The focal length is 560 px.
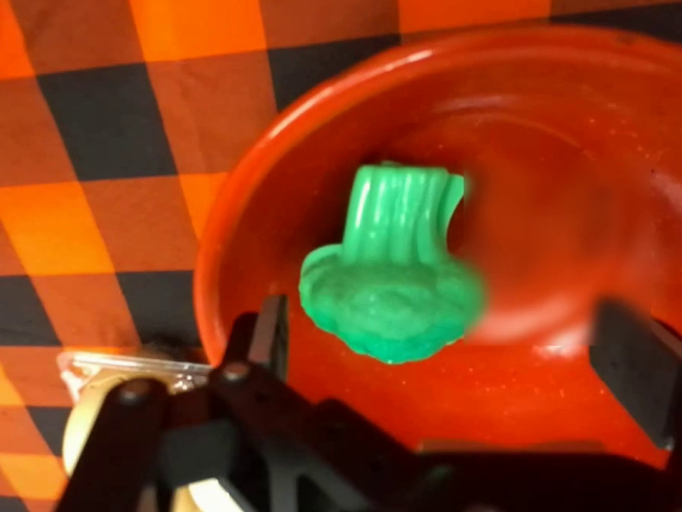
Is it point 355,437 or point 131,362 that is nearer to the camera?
point 355,437

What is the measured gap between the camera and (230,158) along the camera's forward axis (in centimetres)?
19.1

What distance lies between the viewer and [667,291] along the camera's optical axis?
0.575ft

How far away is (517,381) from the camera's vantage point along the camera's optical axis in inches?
8.10

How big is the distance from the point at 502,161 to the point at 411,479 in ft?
0.388

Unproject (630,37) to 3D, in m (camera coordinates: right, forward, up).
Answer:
(0.053, 0.104, 0.040)

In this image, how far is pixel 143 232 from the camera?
0.214 meters

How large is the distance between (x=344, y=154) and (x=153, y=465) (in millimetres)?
104

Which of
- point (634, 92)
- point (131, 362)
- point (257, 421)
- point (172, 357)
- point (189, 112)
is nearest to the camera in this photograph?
point (257, 421)

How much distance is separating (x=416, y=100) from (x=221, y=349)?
0.290ft

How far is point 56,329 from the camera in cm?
25.0

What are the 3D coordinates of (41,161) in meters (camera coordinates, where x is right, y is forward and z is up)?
(-0.109, 0.203, 0.034)

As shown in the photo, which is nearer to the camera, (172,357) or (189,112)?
(189,112)

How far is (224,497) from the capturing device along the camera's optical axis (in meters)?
0.194

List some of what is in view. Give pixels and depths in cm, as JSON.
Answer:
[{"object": "small lumpy green broccoli toy", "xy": [391, 291], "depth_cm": 15.2}]

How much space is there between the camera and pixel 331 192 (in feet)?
0.590

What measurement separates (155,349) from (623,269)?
0.606 ft

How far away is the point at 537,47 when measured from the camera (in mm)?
107
